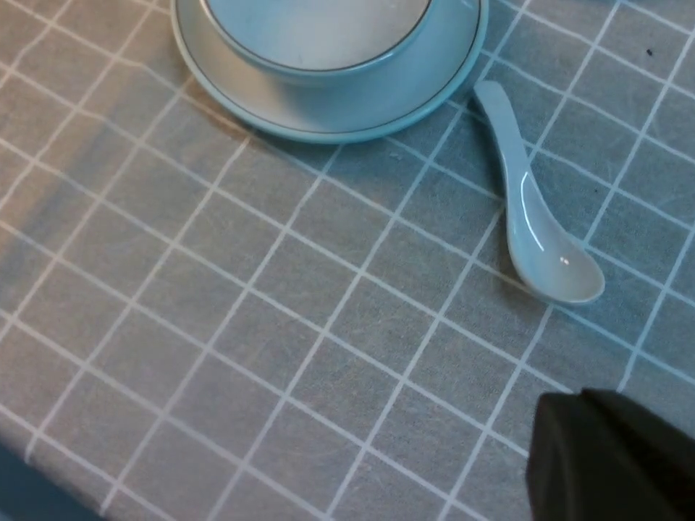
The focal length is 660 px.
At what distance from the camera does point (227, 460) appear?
32.5 cm
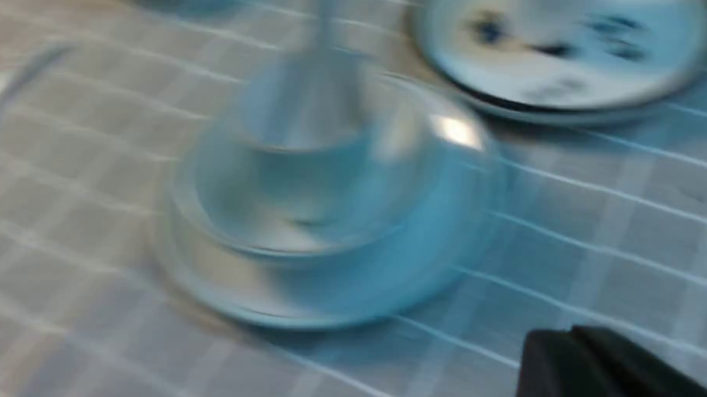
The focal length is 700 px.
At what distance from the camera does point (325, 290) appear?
33.7 cm
